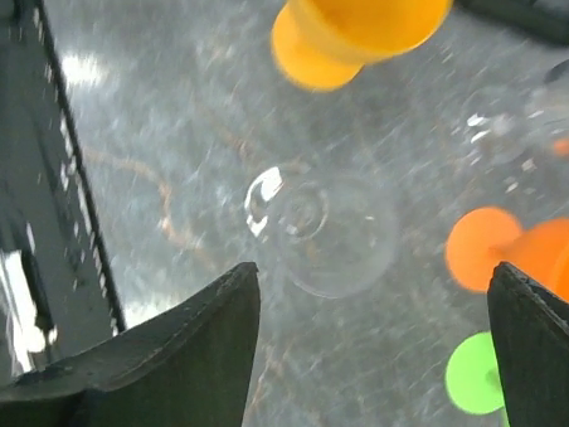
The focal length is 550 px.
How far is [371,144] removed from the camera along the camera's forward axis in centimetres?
43.7

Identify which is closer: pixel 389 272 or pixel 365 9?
pixel 365 9

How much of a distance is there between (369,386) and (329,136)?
21.0 centimetres

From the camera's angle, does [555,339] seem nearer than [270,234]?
Yes

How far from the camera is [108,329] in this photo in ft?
1.41

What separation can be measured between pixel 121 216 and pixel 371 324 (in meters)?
0.21

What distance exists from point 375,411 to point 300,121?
0.817ft

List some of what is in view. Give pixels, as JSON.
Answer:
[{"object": "clear glass", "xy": [321, 228]}]

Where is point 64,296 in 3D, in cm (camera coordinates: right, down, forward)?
(-15.5, 6.0, 42.4)

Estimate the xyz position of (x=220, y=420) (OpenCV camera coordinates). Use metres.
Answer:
(-0.012, 0.042, 0.115)

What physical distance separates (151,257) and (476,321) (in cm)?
27.4

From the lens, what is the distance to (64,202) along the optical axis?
419 mm

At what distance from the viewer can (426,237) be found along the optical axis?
44.7 cm

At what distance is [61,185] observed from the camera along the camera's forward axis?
417mm

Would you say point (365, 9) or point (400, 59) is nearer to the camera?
point (365, 9)

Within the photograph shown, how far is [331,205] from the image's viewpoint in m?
0.44

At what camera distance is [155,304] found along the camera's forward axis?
1.415 feet

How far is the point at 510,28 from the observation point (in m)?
0.44
